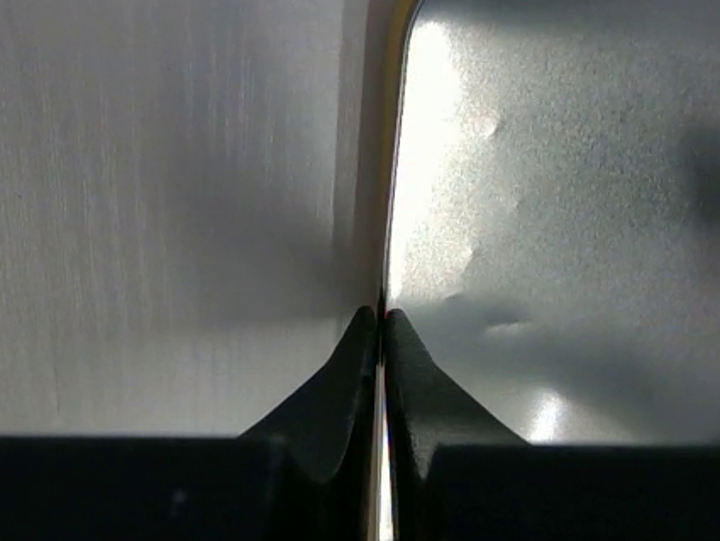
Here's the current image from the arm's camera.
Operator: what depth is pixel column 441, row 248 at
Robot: 15.8 centimeters.
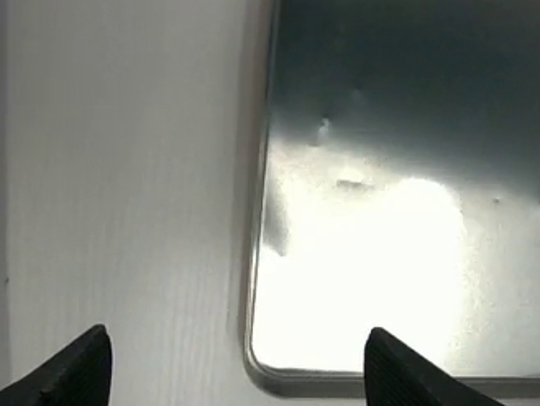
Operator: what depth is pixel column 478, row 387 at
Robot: 28.2 centimeters.
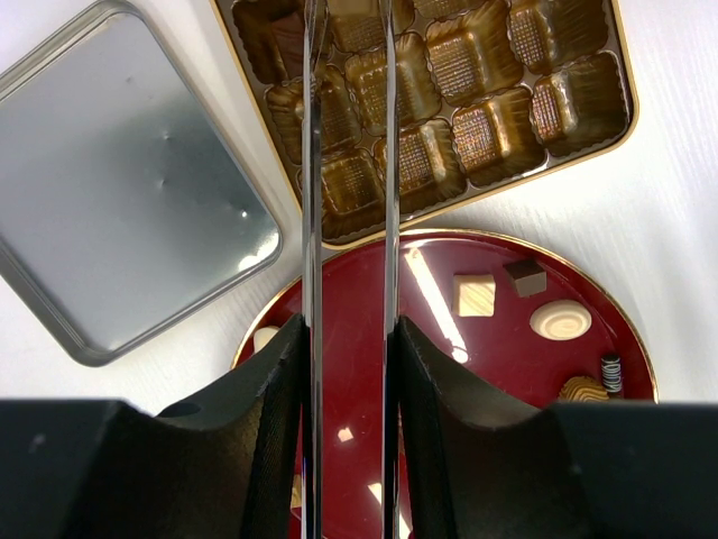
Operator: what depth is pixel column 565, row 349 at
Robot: 30.9 centimeters.
